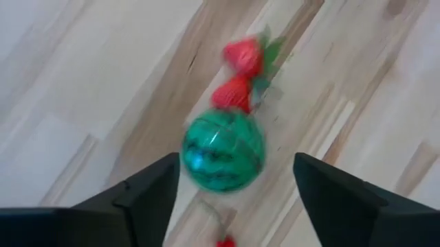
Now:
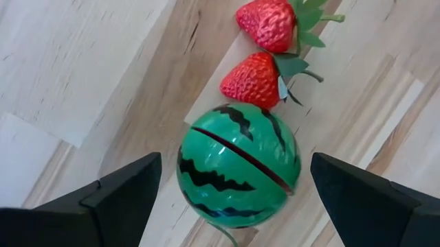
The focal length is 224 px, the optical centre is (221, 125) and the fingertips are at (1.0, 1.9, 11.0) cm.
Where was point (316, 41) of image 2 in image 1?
[277, 69]
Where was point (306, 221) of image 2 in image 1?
[274, 207]
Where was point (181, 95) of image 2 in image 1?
[182, 103]
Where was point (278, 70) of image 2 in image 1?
[250, 87]
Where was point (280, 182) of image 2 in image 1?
[251, 161]
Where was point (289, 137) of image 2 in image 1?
[259, 135]
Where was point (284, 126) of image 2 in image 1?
[256, 127]
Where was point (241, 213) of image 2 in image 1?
[227, 175]
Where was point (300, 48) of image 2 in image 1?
[267, 73]
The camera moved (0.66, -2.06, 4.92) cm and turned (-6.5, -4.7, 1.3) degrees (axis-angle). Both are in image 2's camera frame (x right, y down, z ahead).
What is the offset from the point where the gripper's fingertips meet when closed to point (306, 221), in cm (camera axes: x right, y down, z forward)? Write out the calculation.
Same point in image 1: (274, 207)
Lens distortion: small
With the camera's turn undone = (274, 207) rotated by (6.5, 4.7, -1.3) degrees = (293, 179)
Shift in y = 179 - 221 = -42 px
Pixels from centre = 179 - 125 = 54 px
Depth = (focal length · move down - pixels from centre · move ahead) / shift = (224 · (-2.06) - 54 · 4.92) / (-42) = (-461.44 - 265.68) / (-42) = -727.12 / (-42) = 17.3 cm
Right of the camera ≈ 6.7 cm
Down from the camera ≈ 7.5 cm
From the fingertips = (right, down, depth) - fingertips = (6.7, 7.5, 17.3) - (1.0, 1.9, 11.0) = (5.7, 5.6, 6.3) cm
If I closed now, would that point be between the fingertips? no
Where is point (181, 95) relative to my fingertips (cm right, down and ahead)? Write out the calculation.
Same point in image 1: (182, 103)
Lens distortion: small
With the camera's turn undone = (182, 103) rotated by (6.5, 4.7, -1.3) degrees = (199, 78)
Shift in x = 199 - 181 = 18 px
Pixels from centre = 199 - 221 = -22 px
Depth = (focal length · move right - pixels from centre · move ahead) / shift = (224 · 0.66 - (-22) · 4.92) / 18 = (147.84 - (-108.24)) / 18 = 256.08 / 18 = 14.2 cm
Right of the camera = (x - centre x) · depth / focal length = (181 - 221) · 14.2 / 224 = -2.5 cm
Down from the camera = (y - centre y) · depth / focal length = (95 - 125) · 14.2 / 224 = -1.9 cm
From the fingertips = (right, down, depth) - fingertips = (-2.5, -1.9, 14.2) - (1.0, 1.9, 11.0) = (-3.5, -3.8, 3.2) cm
If I closed now, would that point be between the fingertips? no
